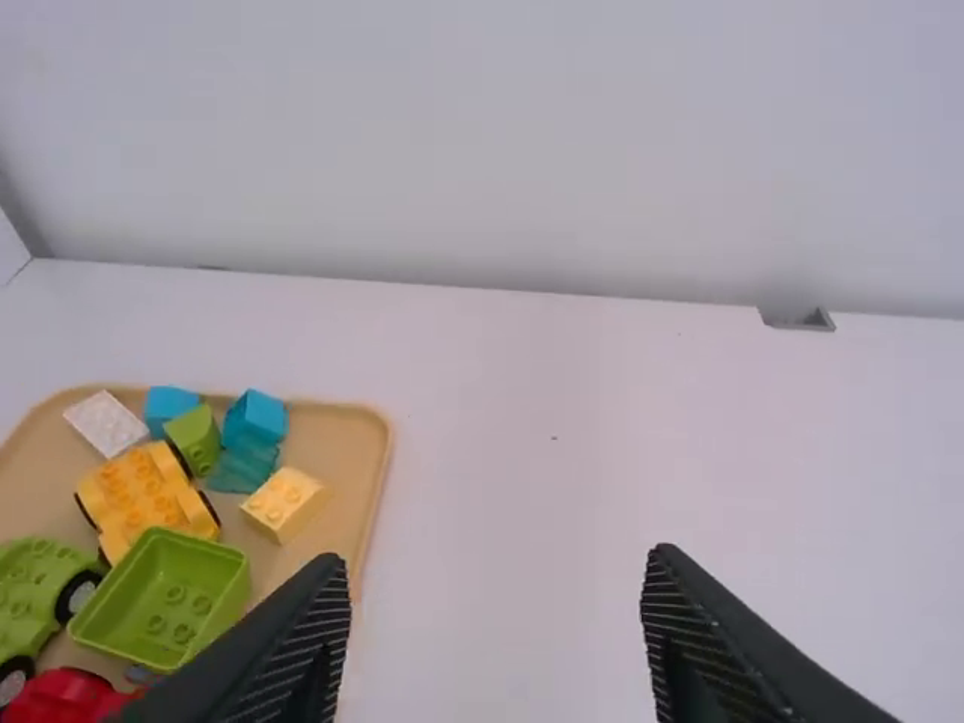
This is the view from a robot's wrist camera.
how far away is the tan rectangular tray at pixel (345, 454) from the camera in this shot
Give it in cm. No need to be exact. 42 centimeters
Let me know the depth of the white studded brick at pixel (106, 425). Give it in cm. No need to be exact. 41 centimeters
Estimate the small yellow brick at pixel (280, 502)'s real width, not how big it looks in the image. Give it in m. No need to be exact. 0.04 meters
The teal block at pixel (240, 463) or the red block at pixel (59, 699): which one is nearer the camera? the red block
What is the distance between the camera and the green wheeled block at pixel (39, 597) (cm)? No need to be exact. 31 centimeters
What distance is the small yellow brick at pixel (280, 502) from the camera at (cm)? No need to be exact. 36 centimeters
